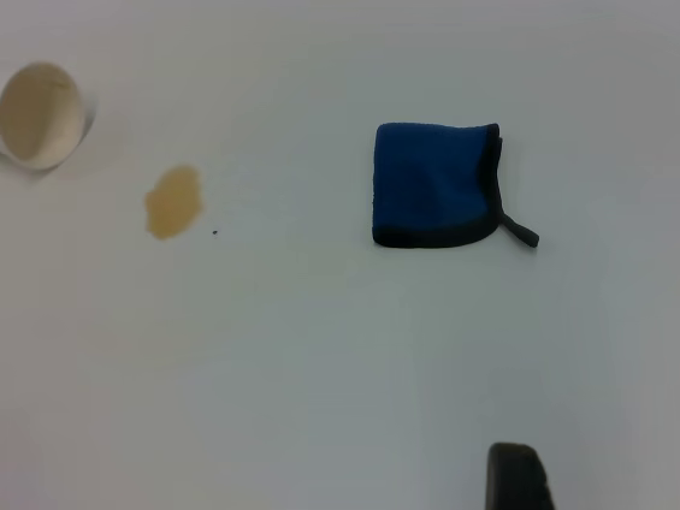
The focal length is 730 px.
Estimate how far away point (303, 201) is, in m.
0.61
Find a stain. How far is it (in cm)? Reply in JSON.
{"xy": [173, 202], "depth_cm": 61.7}
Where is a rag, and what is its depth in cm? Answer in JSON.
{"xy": [433, 184], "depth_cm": 60.0}
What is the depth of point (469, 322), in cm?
54.1
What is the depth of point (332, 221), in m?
0.60
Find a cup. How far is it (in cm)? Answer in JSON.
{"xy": [41, 116], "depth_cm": 64.1}
